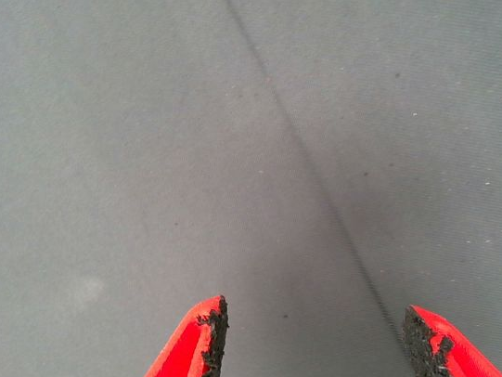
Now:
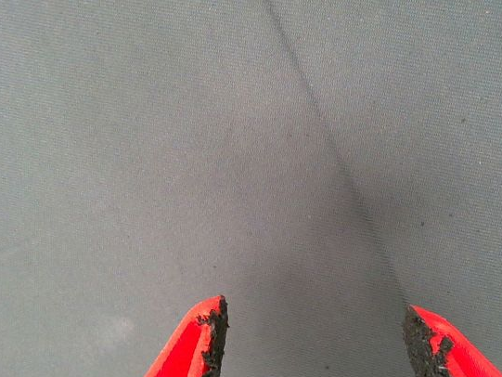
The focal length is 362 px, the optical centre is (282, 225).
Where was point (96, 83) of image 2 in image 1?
[60, 53]
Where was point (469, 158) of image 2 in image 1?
[407, 112]
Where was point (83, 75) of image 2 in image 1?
[48, 47]
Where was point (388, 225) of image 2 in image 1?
[335, 178]
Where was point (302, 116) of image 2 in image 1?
[252, 79]
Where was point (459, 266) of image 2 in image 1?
[403, 215]
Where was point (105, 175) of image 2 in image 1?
[72, 141]
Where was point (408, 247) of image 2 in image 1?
[355, 199]
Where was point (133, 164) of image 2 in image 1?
[97, 130]
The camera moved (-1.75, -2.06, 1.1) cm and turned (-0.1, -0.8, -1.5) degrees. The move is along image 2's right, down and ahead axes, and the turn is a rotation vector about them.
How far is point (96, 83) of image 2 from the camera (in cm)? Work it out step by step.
Same point in image 1: (60, 53)
Lens distortion: small
Without the rotation = (60, 53) rotated by (0.1, 0.8, 1.5) degrees = (71, 48)
Disparity in y = 48 - 83 = -35 px
Pixels from centre = 48 - 225 = -177 px
Depth = (focal length · move down - pixels from centre · move ahead) / disparity = (362 · (-2.06) - (-177) · 1.1) / (-35) = (-745.72 - (-194.7)) / (-35) = -551.02 / (-35) = 15.7 cm
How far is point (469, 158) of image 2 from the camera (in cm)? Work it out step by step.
Same point in image 1: (407, 112)
Lens distortion: small
Without the rotation = (407, 112) rotated by (0.1, 0.8, 1.5) degrees = (416, 114)
Disparity in x = 416 - 469 = -53 px
Pixels from centre = 416 - 282 = 134 px
Depth = (focal length · move right - pixels from centre · move ahead) / disparity = (362 · (-1.75) - 134 · 1.1) / (-53) = (-633.5 - 147.4) / (-53) = -780.9 / (-53) = 14.7 cm
